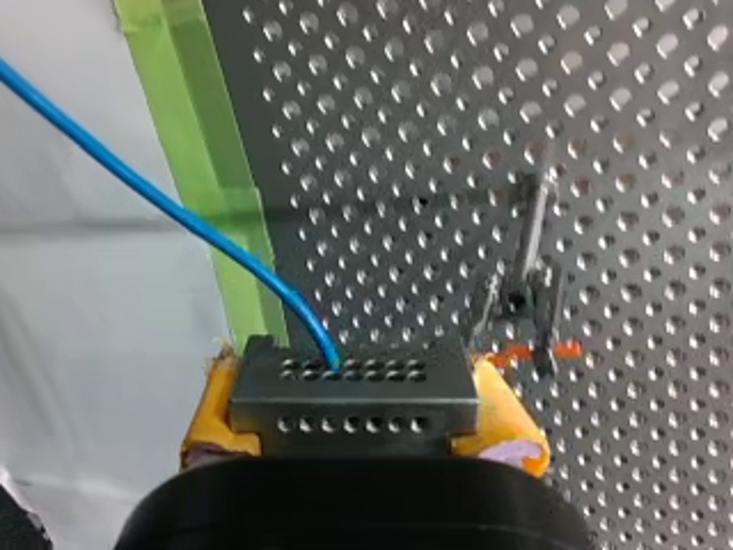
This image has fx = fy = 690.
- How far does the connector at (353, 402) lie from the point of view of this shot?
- 11 cm
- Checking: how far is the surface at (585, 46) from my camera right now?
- 32 cm
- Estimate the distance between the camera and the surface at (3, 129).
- 43 cm
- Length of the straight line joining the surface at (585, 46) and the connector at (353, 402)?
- 26 cm
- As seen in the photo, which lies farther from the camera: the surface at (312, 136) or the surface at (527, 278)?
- the surface at (312, 136)
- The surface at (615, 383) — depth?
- 38 cm
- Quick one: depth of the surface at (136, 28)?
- 37 cm
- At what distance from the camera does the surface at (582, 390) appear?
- 39 cm
